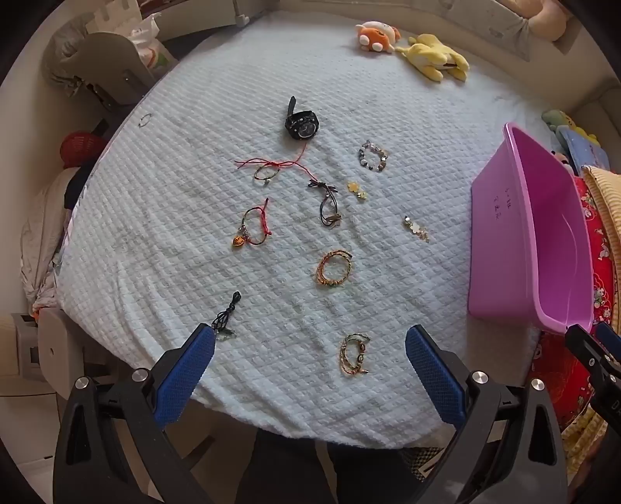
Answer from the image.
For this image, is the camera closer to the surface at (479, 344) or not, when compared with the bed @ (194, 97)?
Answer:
yes
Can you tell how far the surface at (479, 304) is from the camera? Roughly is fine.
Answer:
Approximately 32 cm.
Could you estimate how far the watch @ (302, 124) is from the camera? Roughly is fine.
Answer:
Estimated at 41 cm.
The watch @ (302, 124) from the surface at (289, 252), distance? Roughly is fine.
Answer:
Just about 25 cm.
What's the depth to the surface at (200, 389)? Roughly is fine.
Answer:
Maybe 32 cm.
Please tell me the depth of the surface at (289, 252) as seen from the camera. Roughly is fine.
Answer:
That's 39 cm.
